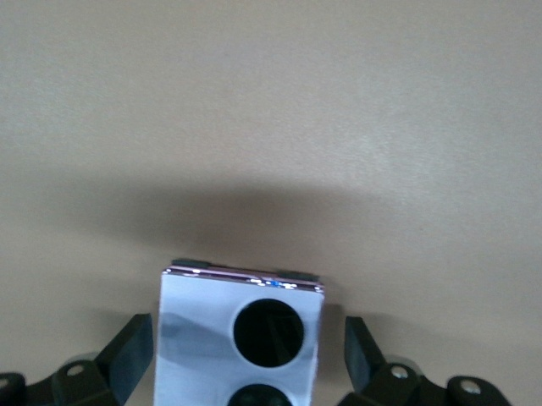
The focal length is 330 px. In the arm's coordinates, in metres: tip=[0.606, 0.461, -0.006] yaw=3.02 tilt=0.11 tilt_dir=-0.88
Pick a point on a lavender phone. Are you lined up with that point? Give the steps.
Lavender phone: pixel (240, 336)
Spot straight below the gripper: (251, 323)
Offset right in the image: about -0.003 m
Offset up in the image: about 0.001 m
Image right, in the arm's axes = (cos(yaw), sin(yaw)) = (cos(3.02), sin(3.02)) = (-0.993, 0.121)
Image up, in the arm's axes = (-sin(yaw), cos(yaw)) = (-0.121, -0.993)
Move = offset right * image right + offset up * image up = -0.003 * (-0.993, 0.121) + 0.001 * (-0.121, -0.993) = (0.003, -0.001) m
Goal = tip + move = (0.606, 0.461) + (0.003, -0.001) = (0.609, 0.460) m
Length of the move = sqrt(0.003^2 + (-0.001)^2) = 0.003 m
Lined up (within 0.02 m)? 0.003 < 0.02, so yes
